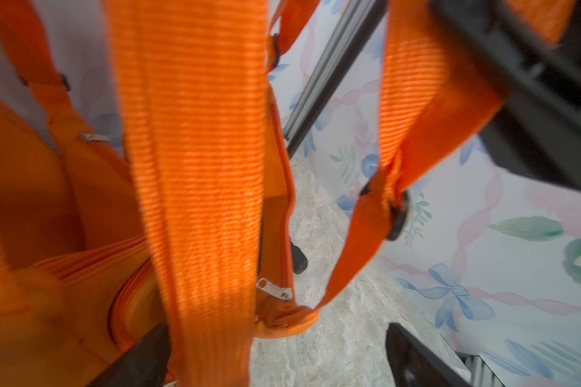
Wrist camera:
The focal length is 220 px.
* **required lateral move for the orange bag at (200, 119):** left
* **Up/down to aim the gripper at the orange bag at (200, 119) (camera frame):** up
